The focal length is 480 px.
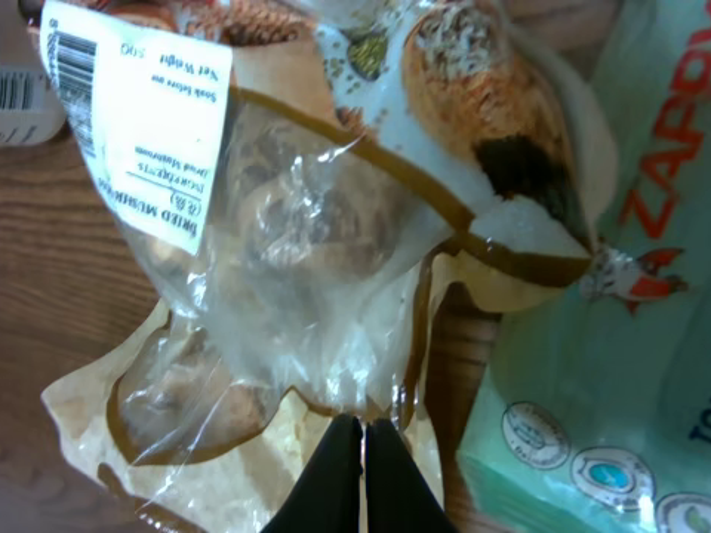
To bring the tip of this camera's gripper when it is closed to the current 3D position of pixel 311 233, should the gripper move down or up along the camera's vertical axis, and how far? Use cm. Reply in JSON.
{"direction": "up", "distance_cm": 4.1}

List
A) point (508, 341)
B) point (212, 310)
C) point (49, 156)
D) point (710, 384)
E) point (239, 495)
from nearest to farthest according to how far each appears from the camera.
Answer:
point (710, 384) → point (508, 341) → point (212, 310) → point (239, 495) → point (49, 156)

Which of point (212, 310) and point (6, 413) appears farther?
point (6, 413)

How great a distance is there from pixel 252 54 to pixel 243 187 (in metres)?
0.03

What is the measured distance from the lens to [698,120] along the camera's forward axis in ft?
0.22

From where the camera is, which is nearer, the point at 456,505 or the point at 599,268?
the point at 599,268

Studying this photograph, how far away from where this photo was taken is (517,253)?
8.4 cm

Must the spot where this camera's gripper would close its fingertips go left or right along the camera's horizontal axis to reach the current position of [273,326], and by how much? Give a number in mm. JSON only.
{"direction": "left", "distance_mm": 22}

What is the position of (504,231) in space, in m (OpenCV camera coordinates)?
(0.026, -0.006, 0.083)

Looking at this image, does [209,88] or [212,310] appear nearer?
[209,88]

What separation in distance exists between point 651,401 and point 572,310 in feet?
0.07

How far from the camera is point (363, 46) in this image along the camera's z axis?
82mm

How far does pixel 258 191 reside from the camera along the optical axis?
0.10m

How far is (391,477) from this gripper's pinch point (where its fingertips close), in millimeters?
28

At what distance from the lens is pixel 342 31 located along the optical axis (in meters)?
0.08

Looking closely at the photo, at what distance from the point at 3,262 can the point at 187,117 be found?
200mm

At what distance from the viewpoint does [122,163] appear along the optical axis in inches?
4.21

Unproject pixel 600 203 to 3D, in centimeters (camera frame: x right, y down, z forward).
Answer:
(4.0, -1.0, 7.7)

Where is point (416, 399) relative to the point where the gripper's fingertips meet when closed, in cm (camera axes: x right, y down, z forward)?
(1.3, -0.1, 2.6)

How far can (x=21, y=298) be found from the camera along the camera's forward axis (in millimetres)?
239

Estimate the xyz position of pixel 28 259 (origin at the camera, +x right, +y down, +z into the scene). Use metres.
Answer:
(-0.151, -0.003, 0.225)

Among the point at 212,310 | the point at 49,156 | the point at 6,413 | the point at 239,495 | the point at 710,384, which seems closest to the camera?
the point at 710,384

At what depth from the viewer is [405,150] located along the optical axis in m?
0.08

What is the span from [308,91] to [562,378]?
72 millimetres

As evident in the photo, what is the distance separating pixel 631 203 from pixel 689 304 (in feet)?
0.06

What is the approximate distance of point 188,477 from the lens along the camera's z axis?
0.483 ft
